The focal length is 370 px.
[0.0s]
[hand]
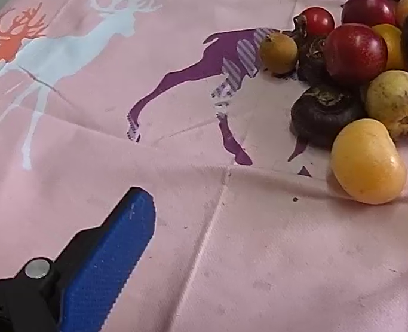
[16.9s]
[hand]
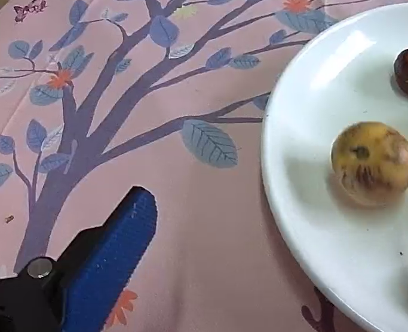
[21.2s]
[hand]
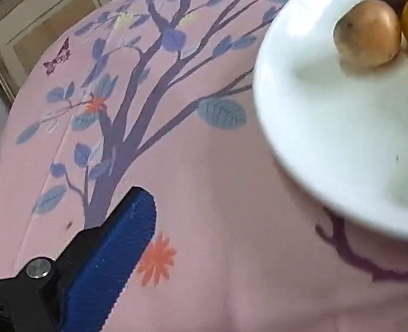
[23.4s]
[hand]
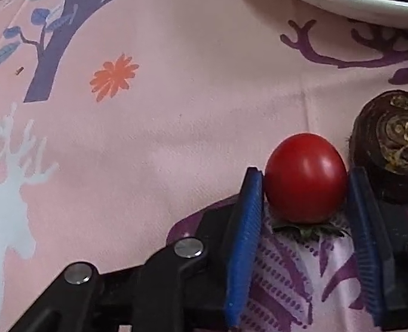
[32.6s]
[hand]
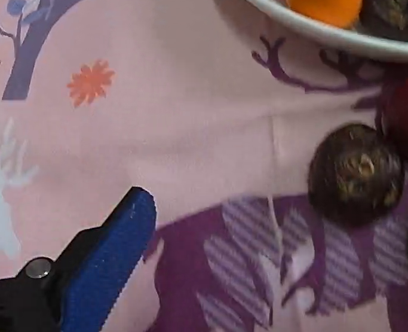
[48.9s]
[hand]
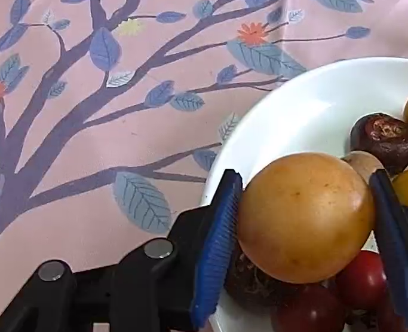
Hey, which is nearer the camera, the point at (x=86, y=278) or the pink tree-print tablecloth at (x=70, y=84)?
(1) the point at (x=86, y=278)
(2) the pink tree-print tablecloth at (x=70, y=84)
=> (1)
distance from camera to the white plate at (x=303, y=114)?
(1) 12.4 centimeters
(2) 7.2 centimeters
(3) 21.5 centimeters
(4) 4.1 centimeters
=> (3)
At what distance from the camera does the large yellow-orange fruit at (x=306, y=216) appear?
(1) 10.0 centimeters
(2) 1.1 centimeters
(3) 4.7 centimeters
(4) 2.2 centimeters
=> (1)
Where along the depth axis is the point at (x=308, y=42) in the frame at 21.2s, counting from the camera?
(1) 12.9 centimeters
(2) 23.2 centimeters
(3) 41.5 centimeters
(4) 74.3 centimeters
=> (2)
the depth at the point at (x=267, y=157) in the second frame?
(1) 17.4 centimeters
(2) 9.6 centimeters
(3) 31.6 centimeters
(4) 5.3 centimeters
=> (1)
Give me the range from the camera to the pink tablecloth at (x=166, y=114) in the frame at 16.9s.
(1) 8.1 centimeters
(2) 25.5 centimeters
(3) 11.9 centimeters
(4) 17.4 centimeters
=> (2)
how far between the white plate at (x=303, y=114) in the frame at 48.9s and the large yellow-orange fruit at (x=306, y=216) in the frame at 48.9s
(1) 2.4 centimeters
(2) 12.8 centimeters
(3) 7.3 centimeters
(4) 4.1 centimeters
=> (2)
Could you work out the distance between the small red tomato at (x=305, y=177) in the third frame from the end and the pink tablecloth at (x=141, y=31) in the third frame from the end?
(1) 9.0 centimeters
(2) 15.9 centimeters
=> (2)
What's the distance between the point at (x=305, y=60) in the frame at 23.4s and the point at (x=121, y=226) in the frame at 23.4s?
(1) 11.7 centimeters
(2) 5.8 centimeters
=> (1)
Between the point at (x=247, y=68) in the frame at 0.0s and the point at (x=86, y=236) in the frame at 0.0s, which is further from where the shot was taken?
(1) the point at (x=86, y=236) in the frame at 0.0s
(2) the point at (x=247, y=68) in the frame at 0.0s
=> (2)
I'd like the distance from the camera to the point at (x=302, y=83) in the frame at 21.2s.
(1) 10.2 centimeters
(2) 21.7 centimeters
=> (2)
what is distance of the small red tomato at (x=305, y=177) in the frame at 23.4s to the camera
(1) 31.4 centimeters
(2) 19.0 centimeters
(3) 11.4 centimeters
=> (3)
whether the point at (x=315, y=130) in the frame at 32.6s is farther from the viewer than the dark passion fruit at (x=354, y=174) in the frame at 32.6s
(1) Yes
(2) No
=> (1)
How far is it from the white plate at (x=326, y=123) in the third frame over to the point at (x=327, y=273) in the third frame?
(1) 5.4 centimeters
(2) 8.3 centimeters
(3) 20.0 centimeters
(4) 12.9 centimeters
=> (2)
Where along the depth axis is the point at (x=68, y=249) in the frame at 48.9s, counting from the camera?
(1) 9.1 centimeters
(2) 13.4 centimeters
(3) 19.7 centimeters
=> (3)
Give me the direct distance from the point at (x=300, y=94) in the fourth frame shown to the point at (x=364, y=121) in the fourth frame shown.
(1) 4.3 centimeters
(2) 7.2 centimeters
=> (1)
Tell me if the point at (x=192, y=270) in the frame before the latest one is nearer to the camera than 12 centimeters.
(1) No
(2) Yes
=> (1)
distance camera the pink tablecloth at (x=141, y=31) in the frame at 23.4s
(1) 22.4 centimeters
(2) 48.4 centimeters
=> (1)
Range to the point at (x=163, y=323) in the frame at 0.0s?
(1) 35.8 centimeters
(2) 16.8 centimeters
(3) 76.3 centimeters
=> (2)
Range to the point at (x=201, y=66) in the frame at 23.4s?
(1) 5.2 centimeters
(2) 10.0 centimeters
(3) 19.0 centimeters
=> (3)
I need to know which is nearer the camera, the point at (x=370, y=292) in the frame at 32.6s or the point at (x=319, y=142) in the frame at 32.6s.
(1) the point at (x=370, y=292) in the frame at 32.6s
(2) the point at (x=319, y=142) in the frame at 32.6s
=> (1)
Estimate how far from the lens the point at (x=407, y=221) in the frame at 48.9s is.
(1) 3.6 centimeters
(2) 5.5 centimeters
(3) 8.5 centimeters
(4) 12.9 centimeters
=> (3)
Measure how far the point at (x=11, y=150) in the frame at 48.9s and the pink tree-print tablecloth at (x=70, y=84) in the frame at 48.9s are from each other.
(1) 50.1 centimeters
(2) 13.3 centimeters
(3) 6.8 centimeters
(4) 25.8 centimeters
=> (3)
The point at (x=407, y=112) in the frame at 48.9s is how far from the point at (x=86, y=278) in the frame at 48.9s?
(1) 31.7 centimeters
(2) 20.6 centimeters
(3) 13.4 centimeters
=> (2)
